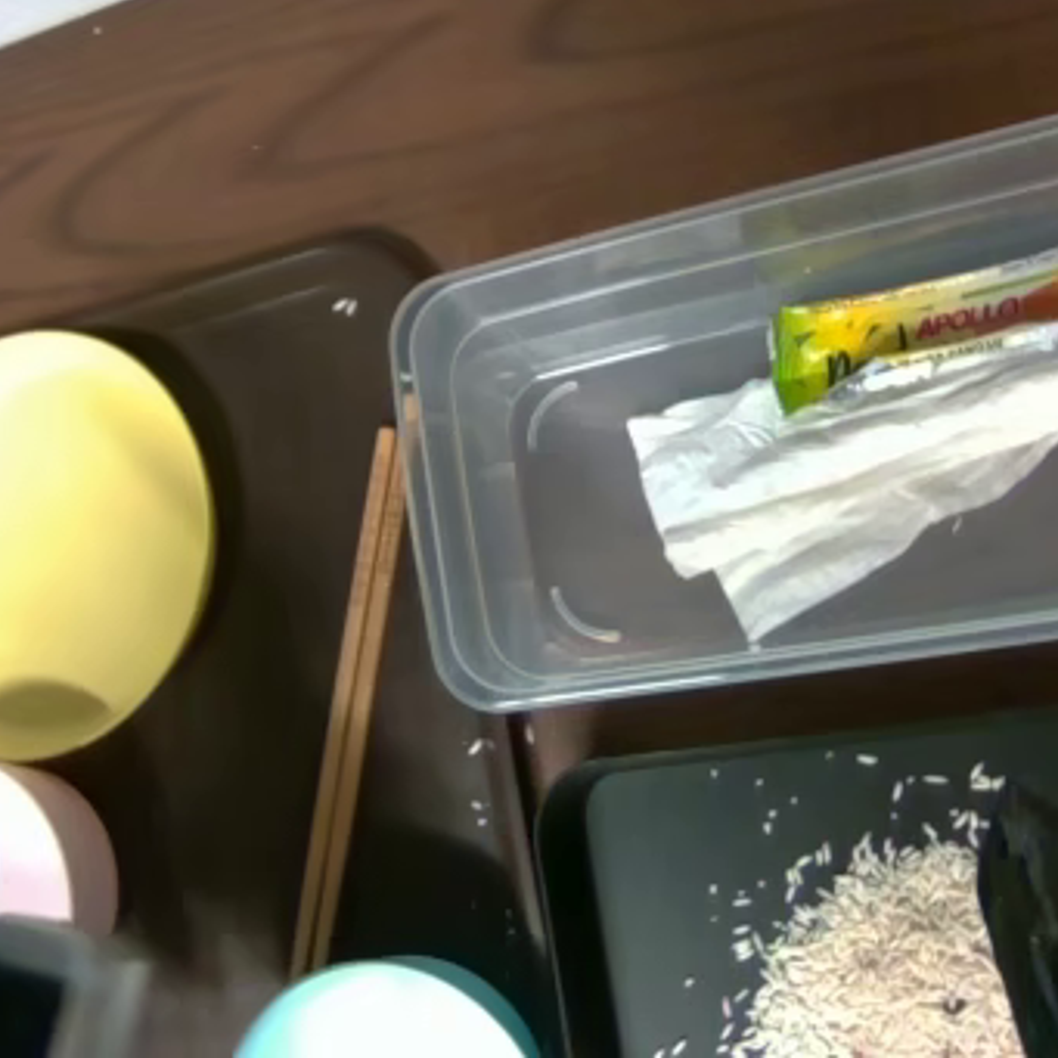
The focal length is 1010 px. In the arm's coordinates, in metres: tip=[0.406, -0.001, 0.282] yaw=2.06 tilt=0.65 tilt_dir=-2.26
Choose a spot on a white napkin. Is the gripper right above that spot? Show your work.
White napkin: at (795, 501)
Going straight down, the gripper lands at: (696, 714)
Offset right in the picture ≈ 0.037 m
Offset up in the picture ≈ 0.073 m
Picture right, in the arm's axes = (cos(yaw), sin(yaw)) = (cos(2.06), sin(2.06)) = (-0.470, 0.883)
Picture up, in the arm's axes = (-sin(yaw), cos(yaw)) = (-0.883, -0.470)
Move = offset right * picture right + offset up * picture up = 0.037 * (-0.470, 0.883) + 0.073 * (-0.883, -0.470) = (-0.082, -0.002) m
Target = tip + move = (0.406, -0.001) + (-0.082, -0.002) = (0.324, -0.003) m
Length of the move = sqrt((-0.082)^2 + (-0.002)^2) = 0.082 m
Lined up (within 0.02 m)? 0.082 >= 0.02, so no
